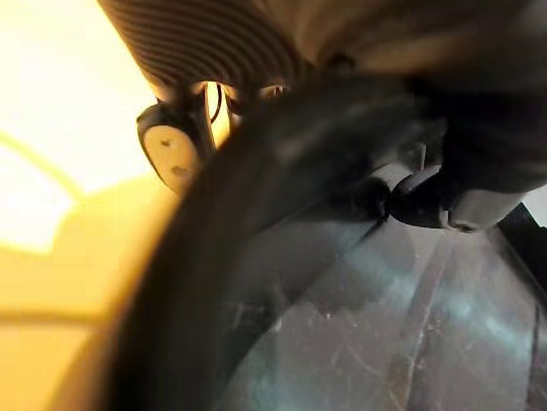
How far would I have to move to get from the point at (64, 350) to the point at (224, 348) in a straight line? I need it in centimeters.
11.5cm

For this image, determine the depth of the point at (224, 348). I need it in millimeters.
63mm

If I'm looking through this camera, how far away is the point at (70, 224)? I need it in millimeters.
157mm

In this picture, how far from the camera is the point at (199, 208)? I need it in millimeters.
70mm

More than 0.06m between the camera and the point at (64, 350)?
yes

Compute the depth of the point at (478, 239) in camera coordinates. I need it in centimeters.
17.5cm

